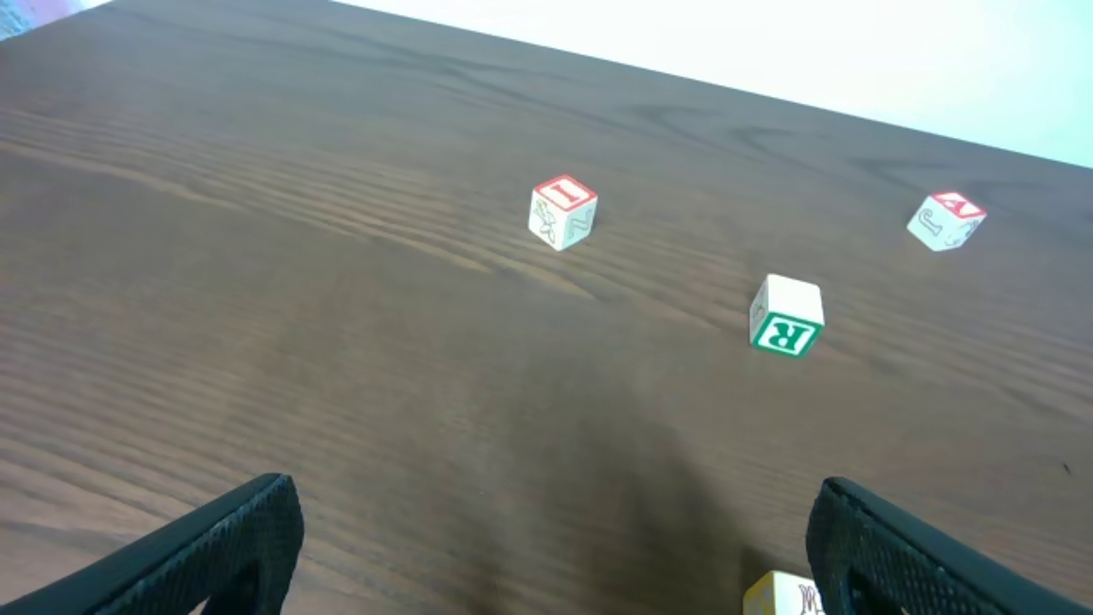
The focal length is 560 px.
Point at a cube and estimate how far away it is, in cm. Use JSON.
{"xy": [564, 199], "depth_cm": 33.5}
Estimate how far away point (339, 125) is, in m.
0.42
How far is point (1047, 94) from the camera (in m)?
0.51
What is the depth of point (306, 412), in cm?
24.8
